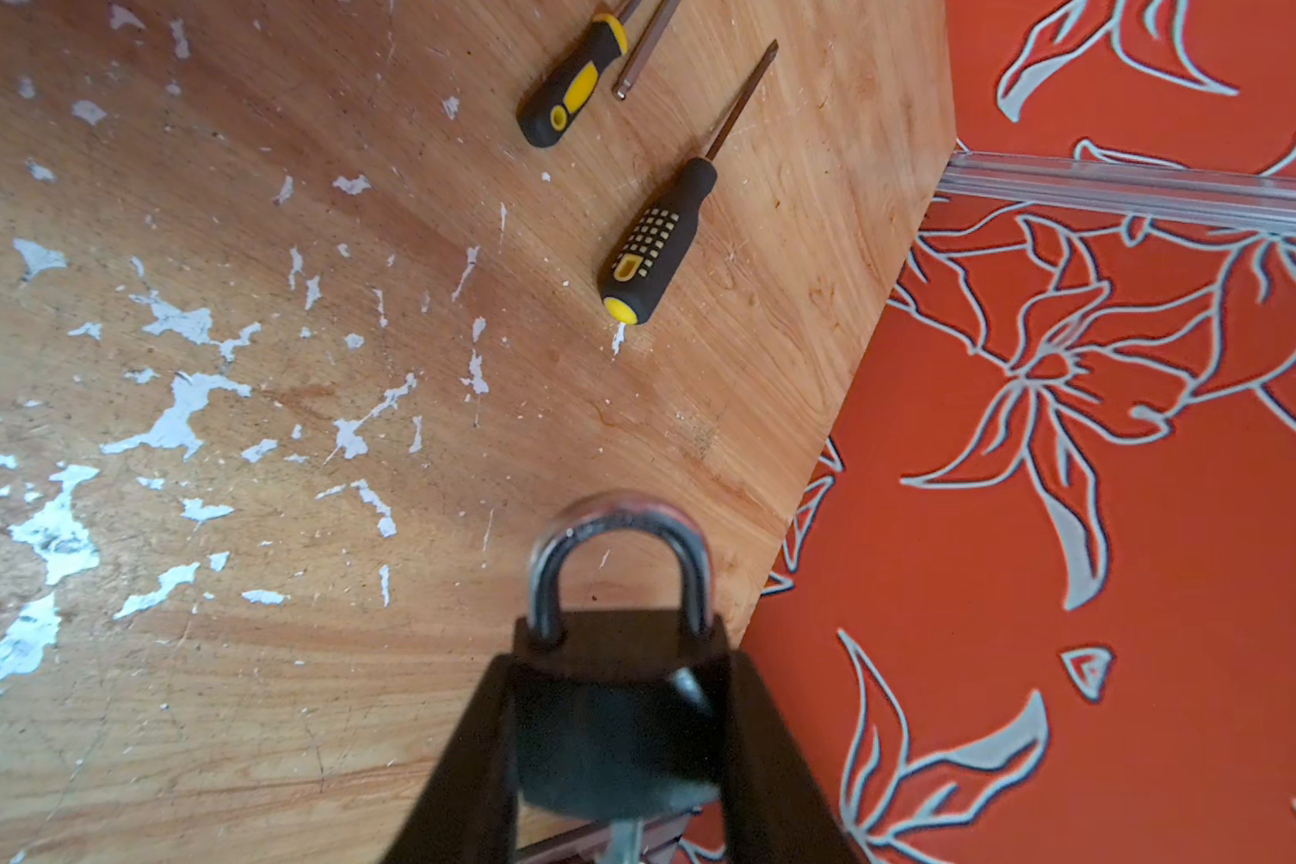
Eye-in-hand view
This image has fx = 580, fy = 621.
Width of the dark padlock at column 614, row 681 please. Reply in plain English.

The dark padlock at column 614, row 681 is approximately 0.032 m in width.

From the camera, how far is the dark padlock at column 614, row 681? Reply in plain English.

Seen from the camera, the dark padlock at column 614, row 681 lies at a depth of 0.082 m.

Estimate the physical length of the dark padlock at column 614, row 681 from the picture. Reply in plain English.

The estimate for the length of the dark padlock at column 614, row 681 is 0.049 m.

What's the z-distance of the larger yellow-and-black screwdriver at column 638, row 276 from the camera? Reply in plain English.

Judging by eye, the larger yellow-and-black screwdriver at column 638, row 276 is 0.271 m from the camera.

